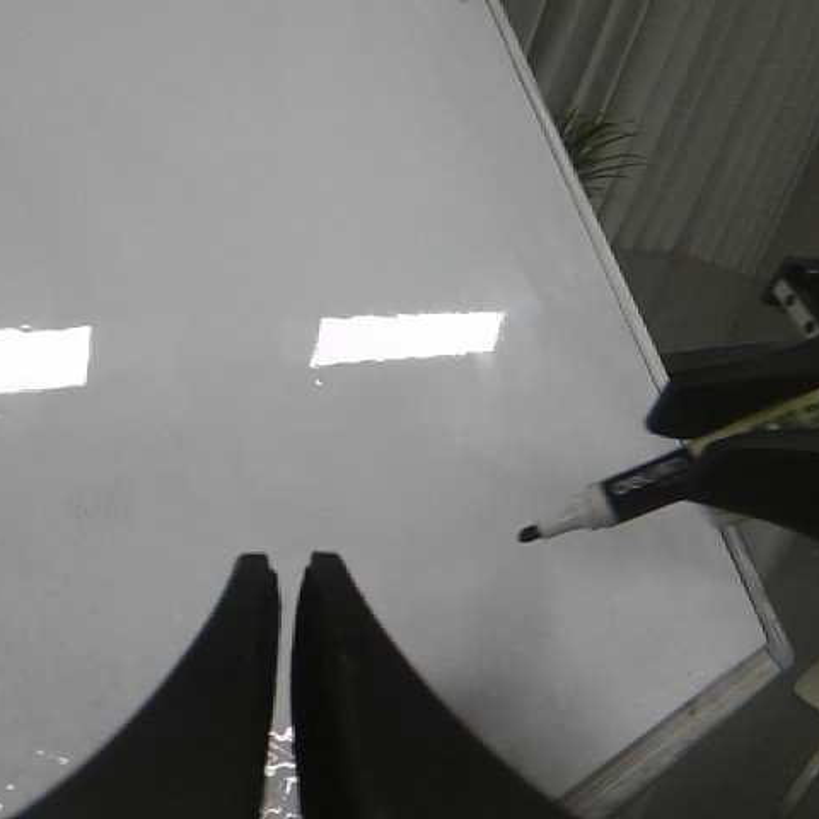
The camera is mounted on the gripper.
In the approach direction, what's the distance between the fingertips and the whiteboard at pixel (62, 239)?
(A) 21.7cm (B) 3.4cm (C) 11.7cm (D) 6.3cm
(A)

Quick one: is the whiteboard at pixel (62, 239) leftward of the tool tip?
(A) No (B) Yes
(B)

